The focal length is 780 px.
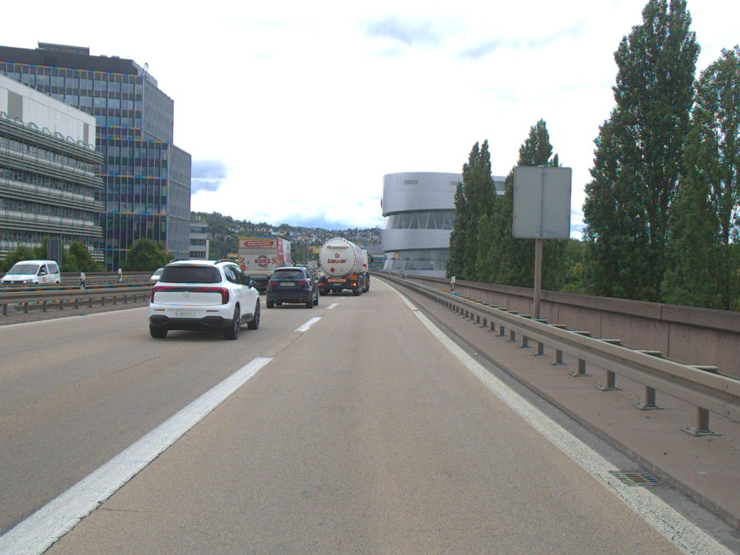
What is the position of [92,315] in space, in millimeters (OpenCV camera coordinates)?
(-8710, 1148, 24636)

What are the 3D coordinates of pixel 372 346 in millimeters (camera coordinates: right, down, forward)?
(59, 1351, 16128)

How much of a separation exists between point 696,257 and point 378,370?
2637 cm

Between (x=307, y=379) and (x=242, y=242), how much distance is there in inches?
1527

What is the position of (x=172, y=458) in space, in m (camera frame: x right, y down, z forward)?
(-1.58, 1.38, 6.27)

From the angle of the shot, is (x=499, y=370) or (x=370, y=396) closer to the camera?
(x=370, y=396)

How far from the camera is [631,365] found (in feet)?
27.6

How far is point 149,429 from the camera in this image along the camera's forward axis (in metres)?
7.41

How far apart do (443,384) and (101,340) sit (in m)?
8.54

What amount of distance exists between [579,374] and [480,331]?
780 centimetres

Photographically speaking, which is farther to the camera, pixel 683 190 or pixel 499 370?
pixel 683 190

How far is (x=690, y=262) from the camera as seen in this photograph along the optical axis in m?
34.7

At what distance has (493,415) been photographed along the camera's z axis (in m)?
8.52

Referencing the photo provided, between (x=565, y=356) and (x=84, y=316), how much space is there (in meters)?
17.0

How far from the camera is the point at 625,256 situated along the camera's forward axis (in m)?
43.5

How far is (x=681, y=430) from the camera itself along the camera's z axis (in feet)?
24.3

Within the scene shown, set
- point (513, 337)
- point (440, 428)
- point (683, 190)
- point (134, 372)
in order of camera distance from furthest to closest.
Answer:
point (683, 190)
point (513, 337)
point (134, 372)
point (440, 428)

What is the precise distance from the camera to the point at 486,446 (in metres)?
6.93

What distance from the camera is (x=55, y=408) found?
27.6 ft

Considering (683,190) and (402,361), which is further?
(683,190)

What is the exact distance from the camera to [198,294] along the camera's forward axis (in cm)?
1549

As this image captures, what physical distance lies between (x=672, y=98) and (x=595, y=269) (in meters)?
10.1

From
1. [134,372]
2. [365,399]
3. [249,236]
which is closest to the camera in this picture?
[365,399]
